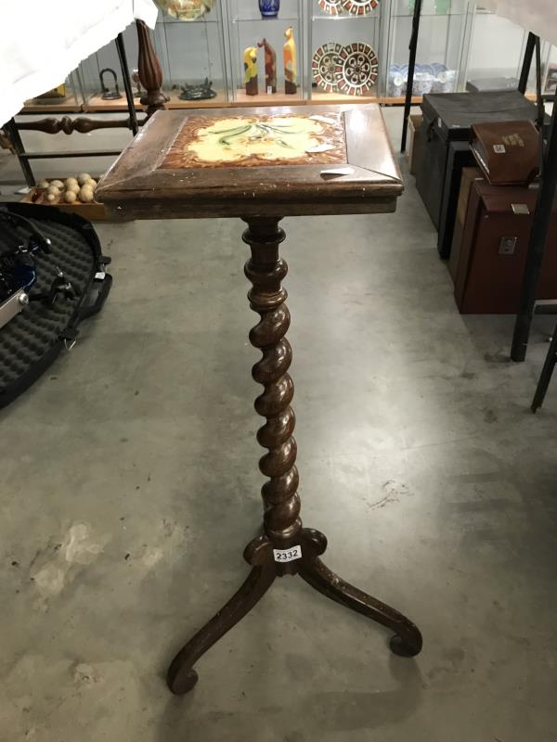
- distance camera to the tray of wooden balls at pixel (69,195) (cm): 303.7
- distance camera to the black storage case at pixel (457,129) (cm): 266.9
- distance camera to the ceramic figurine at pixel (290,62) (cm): 408.6
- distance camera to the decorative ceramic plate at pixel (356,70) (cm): 421.3
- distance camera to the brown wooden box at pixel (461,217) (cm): 257.4
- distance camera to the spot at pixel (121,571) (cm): 194.1
